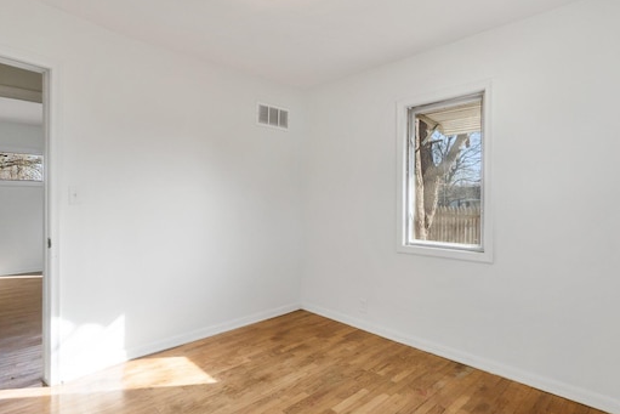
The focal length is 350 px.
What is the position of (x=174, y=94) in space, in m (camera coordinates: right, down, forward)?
(-1.20, -0.99, 2.98)

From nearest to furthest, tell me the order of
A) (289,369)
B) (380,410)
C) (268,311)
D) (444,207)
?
(380,410), (289,369), (444,207), (268,311)

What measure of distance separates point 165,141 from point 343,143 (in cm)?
179

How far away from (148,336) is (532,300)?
2982 millimetres

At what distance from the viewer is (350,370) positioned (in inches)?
105

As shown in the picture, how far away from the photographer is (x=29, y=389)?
2.23m

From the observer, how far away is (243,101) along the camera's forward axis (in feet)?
11.5

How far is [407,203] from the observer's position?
327 centimetres

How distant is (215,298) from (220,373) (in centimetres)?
90

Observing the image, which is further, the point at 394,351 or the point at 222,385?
the point at 394,351

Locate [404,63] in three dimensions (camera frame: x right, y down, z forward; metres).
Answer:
(0.86, -1.31, 3.24)

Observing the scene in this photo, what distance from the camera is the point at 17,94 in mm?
2766

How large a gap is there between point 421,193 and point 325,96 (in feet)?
5.04

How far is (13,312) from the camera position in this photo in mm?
3752

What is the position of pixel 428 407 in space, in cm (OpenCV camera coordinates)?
(74, 126, 223)

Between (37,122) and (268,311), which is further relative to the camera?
(37,122)

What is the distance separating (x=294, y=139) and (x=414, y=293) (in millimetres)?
2107

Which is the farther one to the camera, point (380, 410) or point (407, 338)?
point (407, 338)

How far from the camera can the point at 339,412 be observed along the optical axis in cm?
214

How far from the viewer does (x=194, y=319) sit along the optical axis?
125 inches

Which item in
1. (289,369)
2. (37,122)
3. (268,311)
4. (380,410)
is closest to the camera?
(380,410)

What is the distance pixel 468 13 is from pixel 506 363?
2531 mm

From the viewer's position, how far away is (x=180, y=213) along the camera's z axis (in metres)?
3.06
